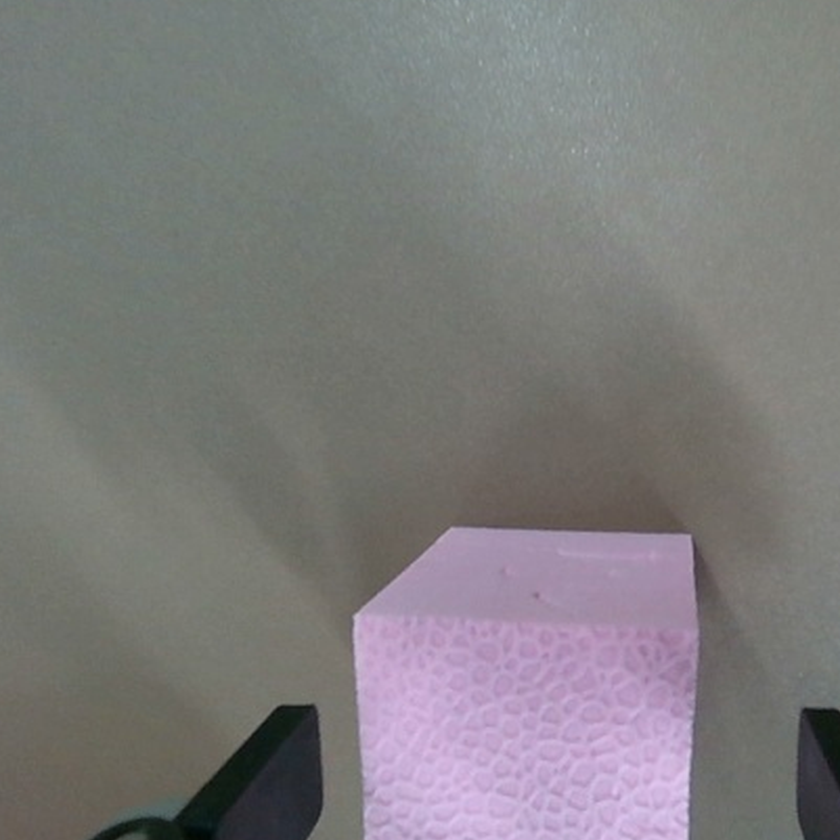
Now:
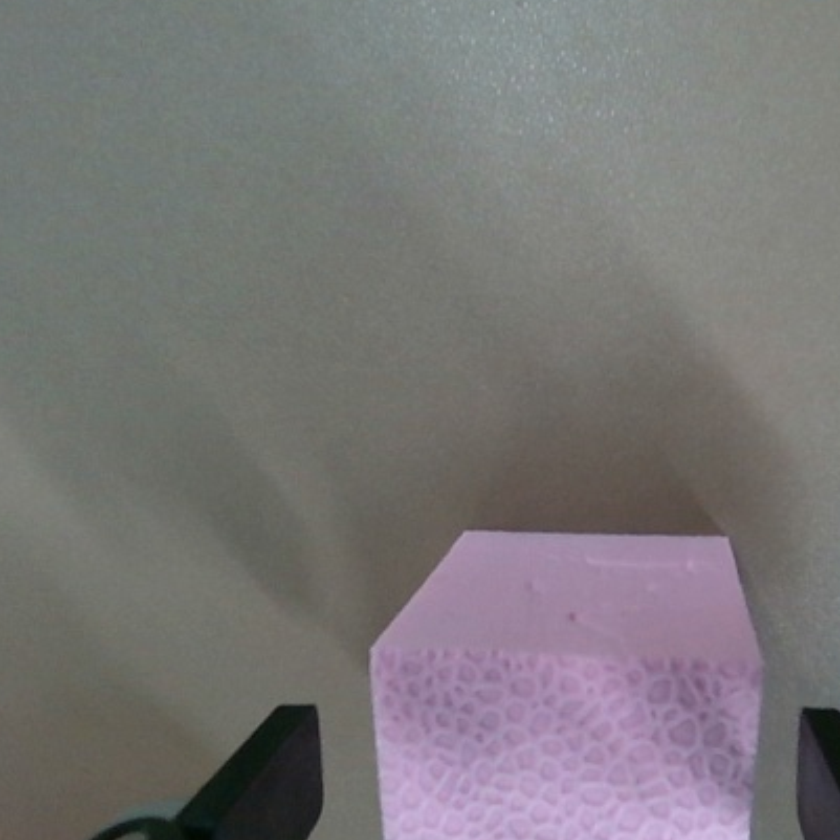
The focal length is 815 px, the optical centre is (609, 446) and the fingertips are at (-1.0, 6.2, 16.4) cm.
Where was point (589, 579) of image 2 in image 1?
[557, 566]
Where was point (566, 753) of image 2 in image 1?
[525, 712]
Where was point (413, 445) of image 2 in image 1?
[406, 446]
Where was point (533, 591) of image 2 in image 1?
[505, 575]
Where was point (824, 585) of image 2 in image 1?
[783, 579]
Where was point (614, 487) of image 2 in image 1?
[589, 487]
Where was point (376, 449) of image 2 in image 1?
[372, 449]
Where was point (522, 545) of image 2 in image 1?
[501, 539]
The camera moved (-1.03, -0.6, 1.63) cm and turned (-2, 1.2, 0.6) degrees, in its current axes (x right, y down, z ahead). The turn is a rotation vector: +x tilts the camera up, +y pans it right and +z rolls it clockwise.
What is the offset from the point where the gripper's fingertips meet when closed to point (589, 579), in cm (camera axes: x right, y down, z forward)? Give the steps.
In image 1: (557, 566)
Lens distortion: small
Corrected for the turn = (557, 566) rotated by (2, -1.2, -0.6) degrees = (541, 538)
Disparity in x = 541 − 589 = -48 px
Pixels from centre = 541 − 609 = -68 px
Depth = (focal length × move right − pixels from centre × move ahead) / disparity = (815 × (-1.03) − (-68) × 1.63) / (-48) = (-839.45 − (-110.84)) / (-48) = -728.61 / (-48) = 15.2 cm
Right of the camera = (x − centre x) × depth / focal length = (589 − 609) × 15.2 / 815 = -0.4 cm
Down from the camera = (y − centre y) × depth / focal length = (579 − 446) × 15.2 / 815 = 2.5 cm
Offset = (right, down, depth) − fingertips = (-0.4, 2.5, 15.2) − (-1.0, 6.2, 16.4) = (0.6, -3.7, -1.2) cm
Between the fingers? no
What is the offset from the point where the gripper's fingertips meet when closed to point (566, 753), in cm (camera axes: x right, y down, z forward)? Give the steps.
In image 1: (525, 712)
Lens distortion: small
Corrected for the turn = (525, 712) rotated by (2, -1.2, -0.6) degrees = (511, 682)
Disparity in y = 682 − 753 = -71 px
Pixels from centre = 682 − 446 = 236 px
Depth = (focal length × move down − pixels from centre × move ahead) / disparity = (815 × (-0.6) − 236 × 1.63) / (-71) = (-489 − 384.68) / (-71) = -873.68 / (-71) = 12.3 cm
Right of the camera = (x − centre x) × depth / focal length = (566 − 609) × 12.3 / 815 = -0.6 cm
Down from the camera = (y − centre y) × depth / focal length = (753 − 446) × 12.3 / 815 = 4.6 cm
Offset = (right, down, depth) − fingertips = (-0.6, 4.6, 12.3) − (-1.0, 6.2, 16.4) = (0.4, -1.6, -4.1) cm
Between the fingers? no
